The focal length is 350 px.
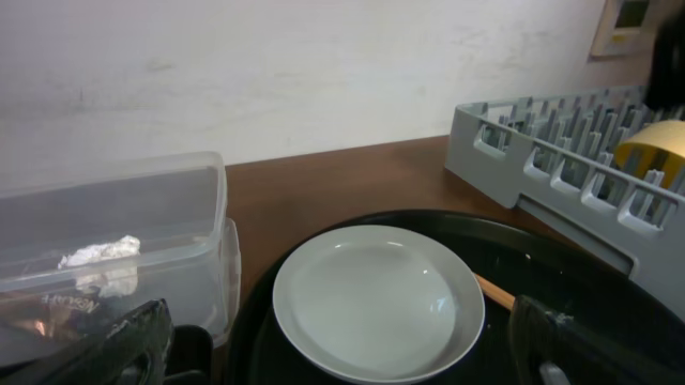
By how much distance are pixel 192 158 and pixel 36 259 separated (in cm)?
20.5

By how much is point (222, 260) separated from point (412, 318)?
0.564 ft

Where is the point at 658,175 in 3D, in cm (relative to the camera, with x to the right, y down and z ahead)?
(32.0, -1.8, 34.8)

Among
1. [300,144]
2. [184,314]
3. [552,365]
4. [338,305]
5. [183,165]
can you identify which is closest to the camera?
[552,365]

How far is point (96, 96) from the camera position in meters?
0.500

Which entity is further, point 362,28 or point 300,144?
point 300,144

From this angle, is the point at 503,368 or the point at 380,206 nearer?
the point at 503,368

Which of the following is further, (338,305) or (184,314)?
(338,305)

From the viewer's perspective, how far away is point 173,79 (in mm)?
523

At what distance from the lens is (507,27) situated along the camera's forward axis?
26.43 inches

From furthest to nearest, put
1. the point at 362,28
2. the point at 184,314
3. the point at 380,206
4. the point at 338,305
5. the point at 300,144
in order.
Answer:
the point at 300,144 → the point at 362,28 → the point at 380,206 → the point at 338,305 → the point at 184,314

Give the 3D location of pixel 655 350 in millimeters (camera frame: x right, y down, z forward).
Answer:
(253, 127, 279)

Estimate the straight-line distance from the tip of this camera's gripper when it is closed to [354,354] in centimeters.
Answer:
20.8

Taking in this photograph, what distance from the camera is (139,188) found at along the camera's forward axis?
1.230 ft

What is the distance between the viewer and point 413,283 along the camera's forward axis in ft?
1.134

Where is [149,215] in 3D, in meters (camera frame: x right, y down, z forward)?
(-0.220, 0.025, 0.392)

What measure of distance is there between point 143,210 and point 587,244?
495mm

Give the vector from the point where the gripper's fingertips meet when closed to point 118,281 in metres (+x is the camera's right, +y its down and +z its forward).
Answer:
(-0.148, 0.025, 0.132)

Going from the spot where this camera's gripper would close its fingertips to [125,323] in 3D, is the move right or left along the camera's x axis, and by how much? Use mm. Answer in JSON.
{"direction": "left", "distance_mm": 47}

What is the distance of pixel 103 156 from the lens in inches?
21.13

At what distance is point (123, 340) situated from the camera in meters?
0.075

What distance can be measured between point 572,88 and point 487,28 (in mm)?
298

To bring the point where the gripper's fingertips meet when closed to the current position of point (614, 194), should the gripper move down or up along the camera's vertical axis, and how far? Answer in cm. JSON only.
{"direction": "up", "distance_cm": 3.3}

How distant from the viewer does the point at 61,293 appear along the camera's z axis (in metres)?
0.220

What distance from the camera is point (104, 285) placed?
226 mm

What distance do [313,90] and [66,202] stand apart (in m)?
0.386

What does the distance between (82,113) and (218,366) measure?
1.466 feet
